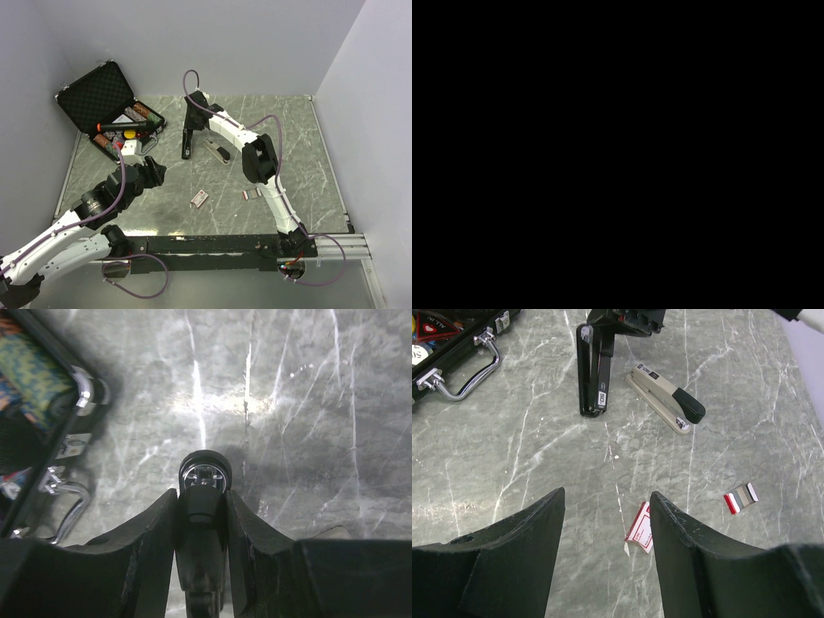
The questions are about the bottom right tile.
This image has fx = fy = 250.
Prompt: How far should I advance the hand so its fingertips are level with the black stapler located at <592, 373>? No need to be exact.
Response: 26 cm in the pointing direction.

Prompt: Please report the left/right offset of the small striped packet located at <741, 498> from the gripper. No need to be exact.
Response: Something like 24 cm right.

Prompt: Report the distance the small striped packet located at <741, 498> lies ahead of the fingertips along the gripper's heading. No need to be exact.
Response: Roughly 18 cm.

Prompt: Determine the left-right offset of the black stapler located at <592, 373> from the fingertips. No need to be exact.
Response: Close to 3 cm left.

